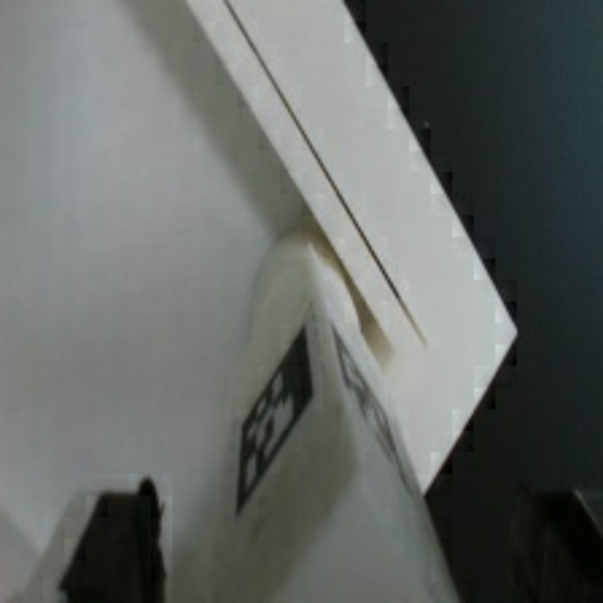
### Which is the far one, the spot at pixel <520, 273> or the spot at pixel <238, 90>?
The spot at pixel <520, 273>

### I'd like the distance from the camera to the spot at pixel <300, 324>. (in centimeters)
About 9.9 centimeters

### What distance is the spot at pixel <176, 434> from the camera at in centimeters?
About 15.4 centimeters

### How much extra depth does the spot at pixel <39, 60> have over the spot at pixel <310, 453> in centimeters?
About 6.1 centimeters

### Tell me the distance from the viewpoint to the spot at pixel <98, 353>. (in centimeters)
About 14.7 centimeters

### How far are the spot at pixel <176, 434> and the spot at pixel <300, 324> from each other in centimeters?
About 7.6 centimeters

### Find the real distance, not the image one, between the spot at pixel <310, 453> and the spot at pixel <98, 353>. (in centimeters)
About 10.7 centimeters

